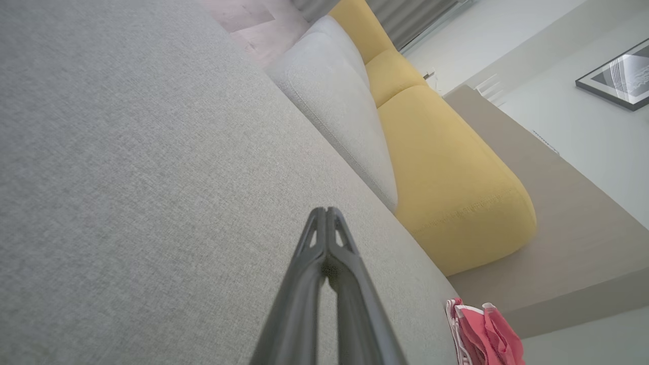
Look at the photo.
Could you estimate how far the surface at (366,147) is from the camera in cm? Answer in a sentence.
As far as I can tell, the surface at (366,147) is 74.9 centimetres from the camera.
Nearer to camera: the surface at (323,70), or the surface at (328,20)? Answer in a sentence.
Measured from the camera, the closer of the surface at (323,70) and the surface at (328,20) is the surface at (323,70).
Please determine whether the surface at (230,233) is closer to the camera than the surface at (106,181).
No
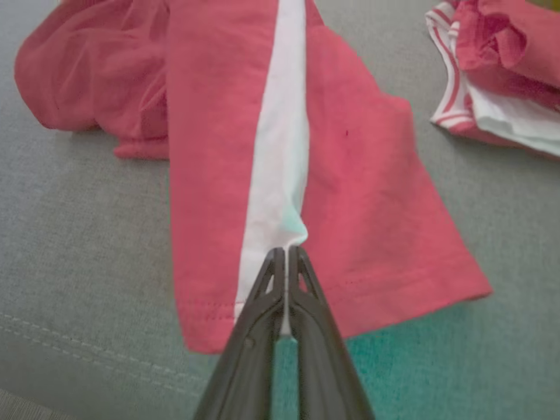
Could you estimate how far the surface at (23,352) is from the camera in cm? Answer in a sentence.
As far as I can tell, the surface at (23,352) is 13.7 centimetres from the camera.
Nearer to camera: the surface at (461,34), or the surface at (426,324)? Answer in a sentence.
Measured from the camera, the closer of the surface at (461,34) and the surface at (426,324) is the surface at (426,324).
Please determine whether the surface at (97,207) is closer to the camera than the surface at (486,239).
No
